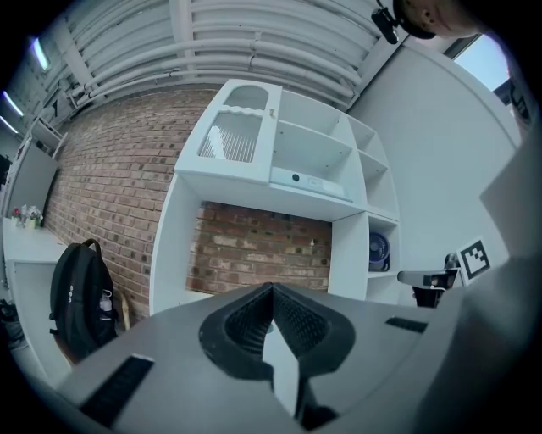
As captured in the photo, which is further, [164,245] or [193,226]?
[193,226]

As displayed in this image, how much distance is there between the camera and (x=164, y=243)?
0.33m

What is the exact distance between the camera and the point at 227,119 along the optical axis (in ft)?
1.40

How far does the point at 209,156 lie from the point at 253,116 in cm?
26.3

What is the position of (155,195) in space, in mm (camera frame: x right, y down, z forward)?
(-689, -134, 605)

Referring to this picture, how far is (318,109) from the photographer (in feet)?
2.06

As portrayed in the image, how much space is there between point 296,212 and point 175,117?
1207mm

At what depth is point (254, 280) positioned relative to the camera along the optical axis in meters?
0.63

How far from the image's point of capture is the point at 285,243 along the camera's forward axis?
0.70 meters

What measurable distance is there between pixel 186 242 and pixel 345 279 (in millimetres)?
715

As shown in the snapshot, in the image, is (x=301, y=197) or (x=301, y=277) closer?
(x=301, y=197)

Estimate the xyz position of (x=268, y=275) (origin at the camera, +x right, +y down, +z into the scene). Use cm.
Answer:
(-1.7, 30.7, 64.4)

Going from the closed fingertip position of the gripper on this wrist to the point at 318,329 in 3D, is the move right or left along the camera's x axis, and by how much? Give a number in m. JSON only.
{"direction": "right", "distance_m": 0.018}

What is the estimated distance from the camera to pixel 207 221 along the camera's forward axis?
639 mm

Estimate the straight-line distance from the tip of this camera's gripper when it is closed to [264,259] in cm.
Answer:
57.6

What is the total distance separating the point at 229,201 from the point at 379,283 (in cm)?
90.6

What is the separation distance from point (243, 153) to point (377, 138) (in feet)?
3.07

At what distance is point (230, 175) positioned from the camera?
1.203 feet

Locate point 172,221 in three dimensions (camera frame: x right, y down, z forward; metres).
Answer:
(-0.324, 0.012, 0.361)

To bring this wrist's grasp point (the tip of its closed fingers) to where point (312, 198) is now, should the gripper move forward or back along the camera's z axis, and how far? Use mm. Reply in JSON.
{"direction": "forward", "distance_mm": 331}

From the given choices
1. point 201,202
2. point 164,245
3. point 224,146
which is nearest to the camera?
point 164,245

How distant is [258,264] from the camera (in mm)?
648

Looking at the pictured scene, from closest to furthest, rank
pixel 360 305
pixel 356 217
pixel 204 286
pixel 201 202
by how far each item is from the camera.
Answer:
pixel 360 305, pixel 356 217, pixel 204 286, pixel 201 202

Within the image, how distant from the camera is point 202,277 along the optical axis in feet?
1.89

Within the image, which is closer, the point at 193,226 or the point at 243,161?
the point at 243,161

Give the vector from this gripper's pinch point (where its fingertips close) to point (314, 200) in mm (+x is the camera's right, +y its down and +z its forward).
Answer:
(150, -117, 341)

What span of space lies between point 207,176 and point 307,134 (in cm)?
47.6
